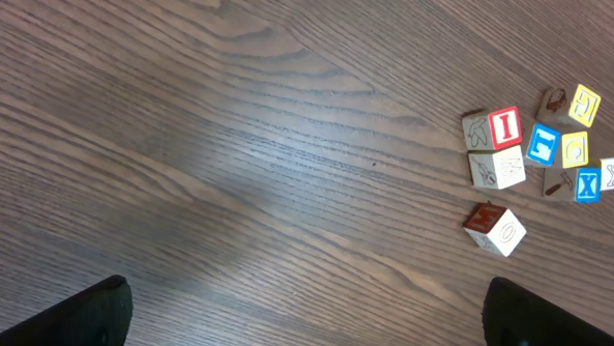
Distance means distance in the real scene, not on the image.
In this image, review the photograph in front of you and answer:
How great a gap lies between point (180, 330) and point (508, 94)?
343 millimetres

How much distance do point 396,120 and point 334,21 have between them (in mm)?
92

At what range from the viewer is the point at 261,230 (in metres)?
0.252

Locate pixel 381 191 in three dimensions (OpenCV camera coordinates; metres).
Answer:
(0.062, 0.015, 0.279)

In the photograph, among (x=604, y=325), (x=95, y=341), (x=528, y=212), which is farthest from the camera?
(x=604, y=325)

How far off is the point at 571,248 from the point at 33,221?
46.9cm

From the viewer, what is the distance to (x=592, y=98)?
301 mm

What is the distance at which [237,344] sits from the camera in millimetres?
252

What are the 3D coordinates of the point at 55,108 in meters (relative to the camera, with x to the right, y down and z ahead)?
(-0.160, -0.041, 0.210)

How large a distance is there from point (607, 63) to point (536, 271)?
0.224 meters

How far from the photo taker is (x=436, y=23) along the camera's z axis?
28.6 centimetres

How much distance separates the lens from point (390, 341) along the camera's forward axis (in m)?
0.290

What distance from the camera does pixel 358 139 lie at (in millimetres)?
271

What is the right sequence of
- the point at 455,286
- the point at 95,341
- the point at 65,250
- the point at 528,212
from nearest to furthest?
the point at 95,341 → the point at 65,250 → the point at 455,286 → the point at 528,212

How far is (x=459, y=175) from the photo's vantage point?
0.301 m

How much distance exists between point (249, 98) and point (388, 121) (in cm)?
11.5

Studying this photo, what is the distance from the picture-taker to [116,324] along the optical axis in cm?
8.1

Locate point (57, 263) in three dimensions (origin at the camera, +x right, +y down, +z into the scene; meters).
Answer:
(-0.163, 0.059, 0.215)

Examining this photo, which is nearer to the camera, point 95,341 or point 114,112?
point 95,341

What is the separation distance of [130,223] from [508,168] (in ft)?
0.962

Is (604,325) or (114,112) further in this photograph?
(604,325)

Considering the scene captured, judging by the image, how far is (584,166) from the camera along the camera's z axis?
308 millimetres

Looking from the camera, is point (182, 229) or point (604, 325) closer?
point (182, 229)
